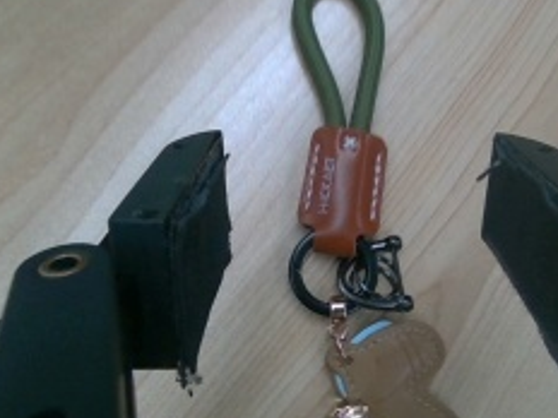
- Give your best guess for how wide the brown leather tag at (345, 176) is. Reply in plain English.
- I'd estimate 24 mm.
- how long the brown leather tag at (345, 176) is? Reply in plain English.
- It measures roughly 40 mm.
